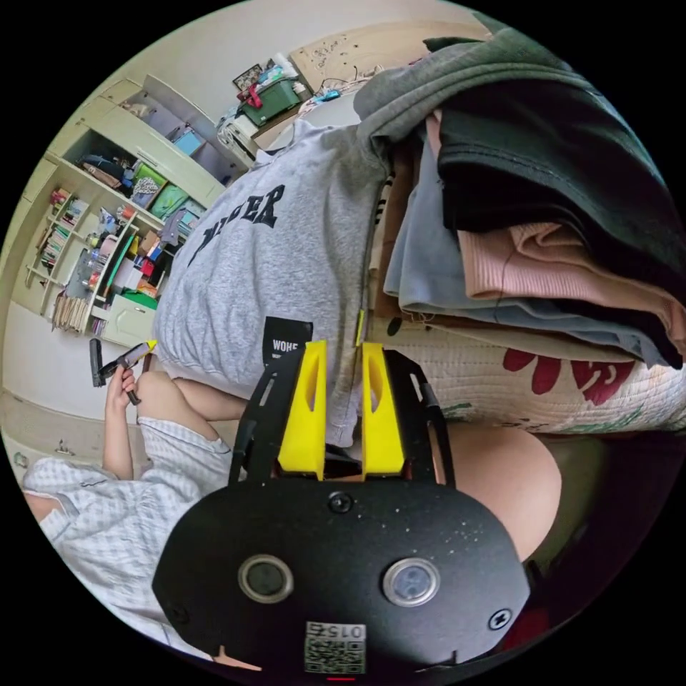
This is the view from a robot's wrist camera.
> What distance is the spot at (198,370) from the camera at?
The depth is 35.3 centimetres.
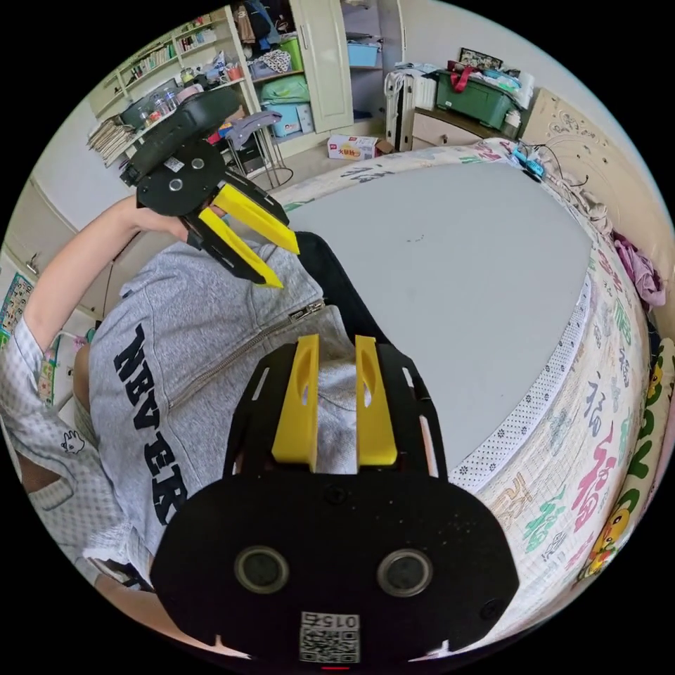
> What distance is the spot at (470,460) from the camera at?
The depth is 18.3 centimetres.
